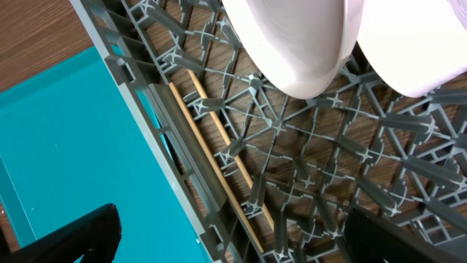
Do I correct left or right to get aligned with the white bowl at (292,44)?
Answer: right
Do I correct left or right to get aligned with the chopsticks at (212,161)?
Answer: left
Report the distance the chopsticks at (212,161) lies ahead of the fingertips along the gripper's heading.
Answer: roughly 18.3 centimeters
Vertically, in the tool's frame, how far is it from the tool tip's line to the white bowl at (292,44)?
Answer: up: 5.4 centimeters
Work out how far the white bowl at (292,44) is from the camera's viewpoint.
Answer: roughly 21.2 centimeters
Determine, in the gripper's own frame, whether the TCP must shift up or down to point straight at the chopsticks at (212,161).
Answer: down
